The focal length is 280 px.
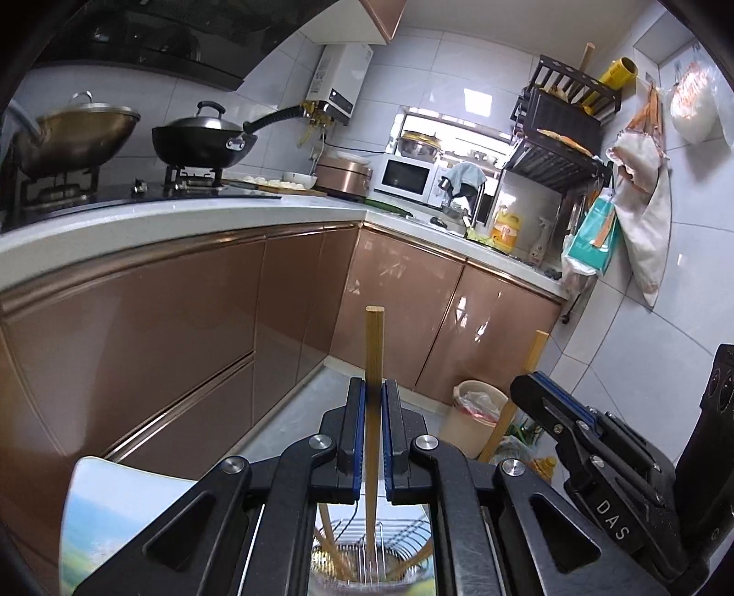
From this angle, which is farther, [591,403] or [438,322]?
[438,322]

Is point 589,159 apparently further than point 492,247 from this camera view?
No

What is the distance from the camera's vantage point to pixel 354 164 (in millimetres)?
1313

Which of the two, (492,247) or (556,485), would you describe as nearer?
(556,485)

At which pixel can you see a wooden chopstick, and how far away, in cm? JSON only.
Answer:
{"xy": [374, 349], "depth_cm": 11.3}

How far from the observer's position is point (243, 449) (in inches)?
32.32

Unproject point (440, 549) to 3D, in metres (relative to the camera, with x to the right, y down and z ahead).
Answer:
(0.014, 0.049, 0.042)

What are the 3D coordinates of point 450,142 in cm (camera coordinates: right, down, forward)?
(48.3, -105.9, 148.6)

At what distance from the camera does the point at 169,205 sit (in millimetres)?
342

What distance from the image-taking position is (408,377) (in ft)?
4.18

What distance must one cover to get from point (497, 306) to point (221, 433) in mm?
1061

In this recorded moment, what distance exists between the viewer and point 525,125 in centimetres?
82.0

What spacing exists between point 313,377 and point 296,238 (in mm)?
798

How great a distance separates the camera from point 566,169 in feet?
2.82

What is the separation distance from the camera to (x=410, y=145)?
144.7cm

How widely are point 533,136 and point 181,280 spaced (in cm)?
114.7

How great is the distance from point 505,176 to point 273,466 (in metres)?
1.67

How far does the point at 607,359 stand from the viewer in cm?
72.1
